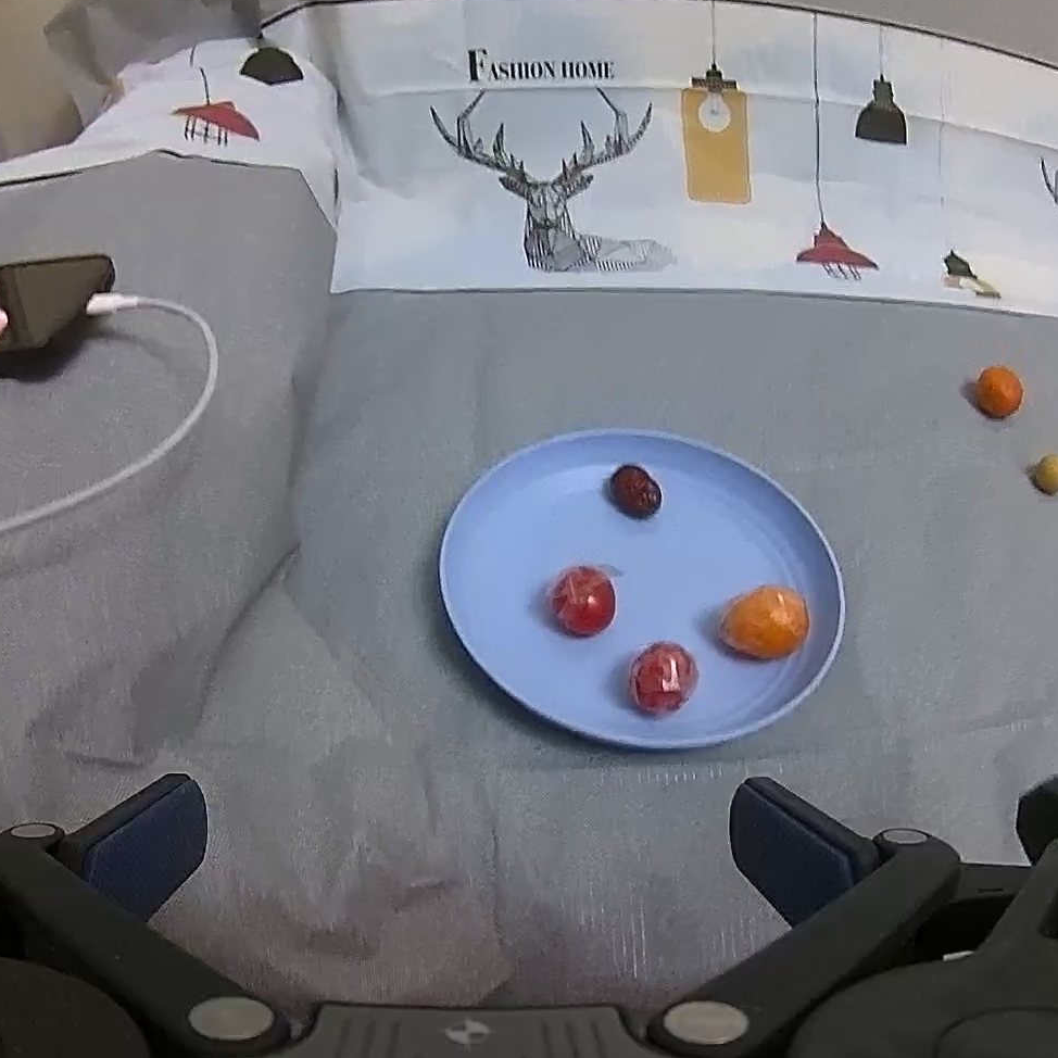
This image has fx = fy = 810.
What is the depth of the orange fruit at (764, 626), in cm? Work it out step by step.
True span ≈ 3.4 cm
Endpoints: (756, 657), (776, 586)
Apparent span = √((776 - 756)² + (657 - 586)²) = 74 px
Distance from the camera = focal length · true span / apparent span = 810 · 3.4 / 74 = 37.2 cm
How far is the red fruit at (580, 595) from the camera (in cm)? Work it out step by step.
True span ≈ 3.3 cm
Endpoints: (570, 568), (596, 633)
Apparent span = √((596 - 570)² + (633 - 568)²) = 70 px
Distance from the camera = focal length · true span / apparent span = 810 · 3.3 / 70 = 38.2 cm
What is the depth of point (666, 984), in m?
0.281
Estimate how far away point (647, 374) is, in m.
0.519
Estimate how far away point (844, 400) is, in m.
0.500
